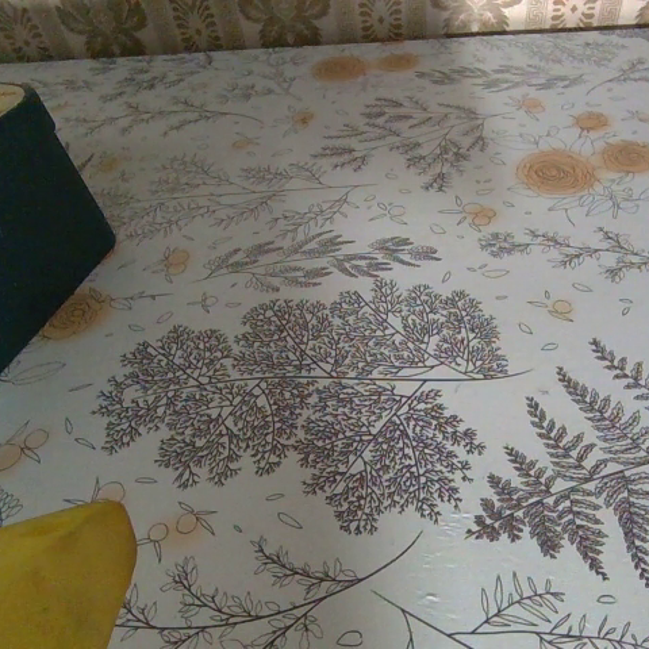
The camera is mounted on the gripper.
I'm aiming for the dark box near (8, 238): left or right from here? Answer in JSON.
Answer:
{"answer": "left"}
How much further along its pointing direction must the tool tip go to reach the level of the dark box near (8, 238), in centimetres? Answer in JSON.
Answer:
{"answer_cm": 13.0}
